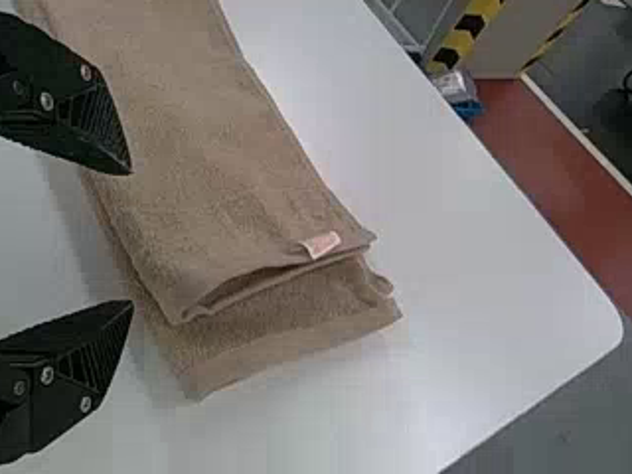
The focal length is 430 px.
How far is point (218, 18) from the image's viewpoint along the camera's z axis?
1.391ft

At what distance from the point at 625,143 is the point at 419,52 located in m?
1.66

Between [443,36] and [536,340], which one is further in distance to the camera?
[443,36]

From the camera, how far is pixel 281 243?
29.0 cm

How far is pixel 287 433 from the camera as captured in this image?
245 millimetres

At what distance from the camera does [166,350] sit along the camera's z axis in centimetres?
23.0

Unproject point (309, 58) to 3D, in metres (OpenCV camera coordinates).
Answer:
(-0.009, -0.197, 0.471)

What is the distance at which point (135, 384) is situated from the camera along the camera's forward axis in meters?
0.23

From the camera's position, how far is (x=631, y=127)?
3206 millimetres

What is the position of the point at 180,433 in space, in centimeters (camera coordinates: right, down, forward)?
(-7.2, 10.4, 22.2)

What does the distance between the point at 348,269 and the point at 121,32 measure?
284mm

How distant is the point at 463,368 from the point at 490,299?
7.9 centimetres

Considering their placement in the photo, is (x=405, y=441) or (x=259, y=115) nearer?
(x=405, y=441)

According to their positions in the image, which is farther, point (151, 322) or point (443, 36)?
point (443, 36)

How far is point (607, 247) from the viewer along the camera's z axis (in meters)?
2.17

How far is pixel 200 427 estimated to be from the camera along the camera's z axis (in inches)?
8.98

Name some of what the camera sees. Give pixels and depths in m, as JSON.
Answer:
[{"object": "towel", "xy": [224, 158], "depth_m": 0.329}]

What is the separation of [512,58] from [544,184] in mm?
837
